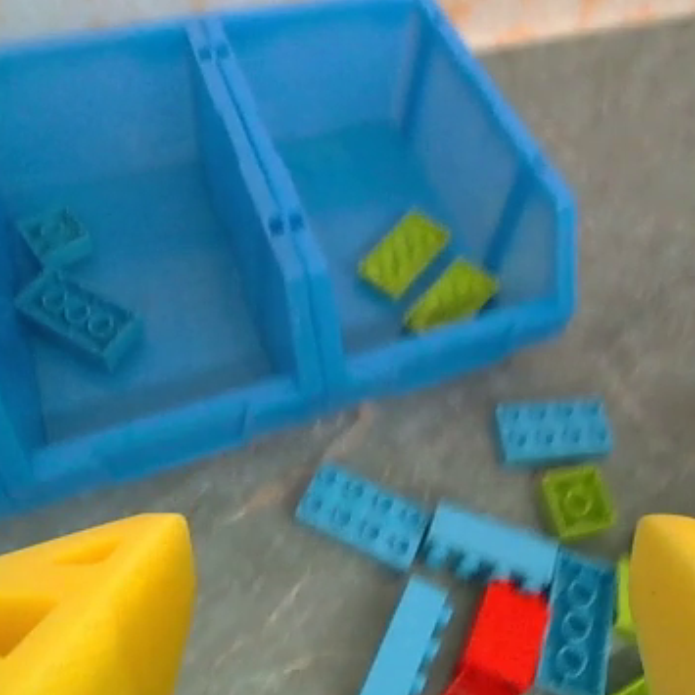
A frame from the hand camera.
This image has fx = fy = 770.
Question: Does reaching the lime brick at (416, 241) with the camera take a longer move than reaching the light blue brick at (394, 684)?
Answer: Yes

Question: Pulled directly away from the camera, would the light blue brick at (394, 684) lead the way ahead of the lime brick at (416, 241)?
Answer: No

